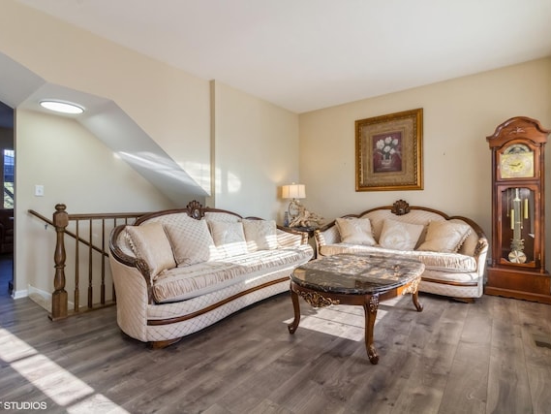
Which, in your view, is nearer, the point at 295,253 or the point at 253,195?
the point at 295,253

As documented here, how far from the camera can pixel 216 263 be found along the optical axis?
2.81 m

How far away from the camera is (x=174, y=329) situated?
217cm

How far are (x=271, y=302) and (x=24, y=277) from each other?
2.66 m

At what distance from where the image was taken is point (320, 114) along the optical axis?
5059mm

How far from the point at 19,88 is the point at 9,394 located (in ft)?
8.20

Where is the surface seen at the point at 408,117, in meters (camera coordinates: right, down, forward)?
(1.84, -1.23, 4.15)

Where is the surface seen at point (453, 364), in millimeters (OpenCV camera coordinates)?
(1116, 982, 1876)

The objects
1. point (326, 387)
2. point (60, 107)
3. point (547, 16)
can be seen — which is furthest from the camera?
point (60, 107)

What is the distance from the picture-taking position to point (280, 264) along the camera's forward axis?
324 centimetres

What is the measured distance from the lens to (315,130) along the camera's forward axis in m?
5.13

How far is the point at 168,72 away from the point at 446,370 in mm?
3692

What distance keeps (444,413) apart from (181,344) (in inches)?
66.2

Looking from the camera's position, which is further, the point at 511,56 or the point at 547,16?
the point at 511,56

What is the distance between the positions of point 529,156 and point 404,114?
5.14 feet

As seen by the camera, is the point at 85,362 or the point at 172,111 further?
the point at 172,111

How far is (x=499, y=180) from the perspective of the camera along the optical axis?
322 centimetres

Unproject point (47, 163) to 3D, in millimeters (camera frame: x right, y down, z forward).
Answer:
(-2569, -492, 3410)

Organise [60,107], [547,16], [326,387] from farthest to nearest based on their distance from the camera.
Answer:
[60,107] → [547,16] → [326,387]

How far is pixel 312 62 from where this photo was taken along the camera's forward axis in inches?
131

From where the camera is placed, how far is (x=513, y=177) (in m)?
3.15

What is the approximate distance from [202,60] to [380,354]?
10.6 feet

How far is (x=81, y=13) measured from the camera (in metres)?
2.43
